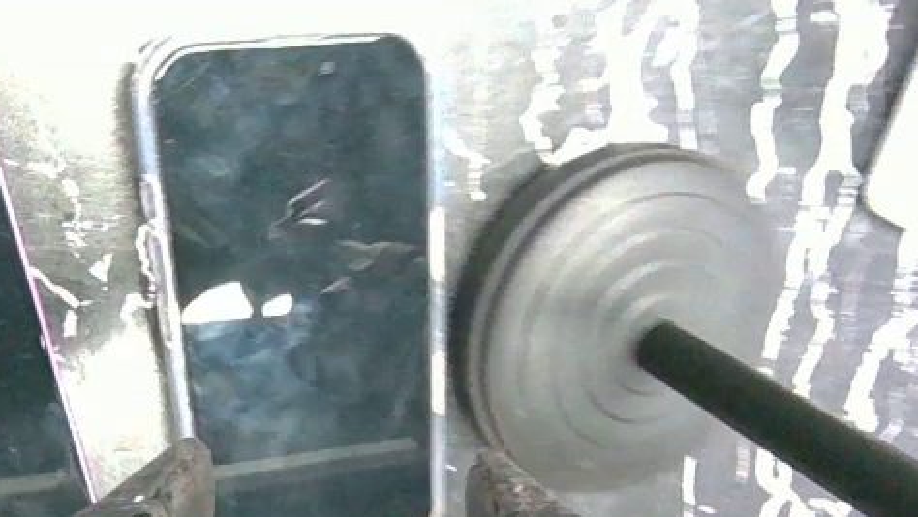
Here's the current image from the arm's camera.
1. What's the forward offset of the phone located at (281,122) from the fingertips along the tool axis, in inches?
3.5 in from the fingertips.
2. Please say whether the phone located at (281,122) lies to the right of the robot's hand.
no
